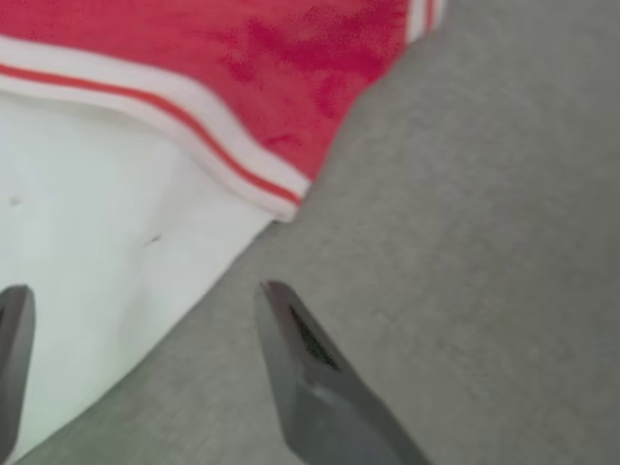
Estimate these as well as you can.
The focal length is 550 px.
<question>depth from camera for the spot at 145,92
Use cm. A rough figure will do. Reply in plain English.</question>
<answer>The spot at 145,92 sits about 16 centimetres away.</answer>
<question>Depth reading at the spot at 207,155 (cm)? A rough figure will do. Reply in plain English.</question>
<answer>It's 17 centimetres away.</answer>
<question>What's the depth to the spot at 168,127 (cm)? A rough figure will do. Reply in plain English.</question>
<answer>About 17 centimetres from the camera.</answer>
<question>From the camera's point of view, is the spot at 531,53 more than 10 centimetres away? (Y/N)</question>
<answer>Y.</answer>
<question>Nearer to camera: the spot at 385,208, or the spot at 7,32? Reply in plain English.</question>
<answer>The spot at 7,32 is closer to the camera.</answer>
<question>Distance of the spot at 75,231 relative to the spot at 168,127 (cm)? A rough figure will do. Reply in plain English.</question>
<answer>I get 4 centimetres.</answer>
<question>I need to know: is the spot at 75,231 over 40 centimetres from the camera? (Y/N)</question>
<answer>N.</answer>
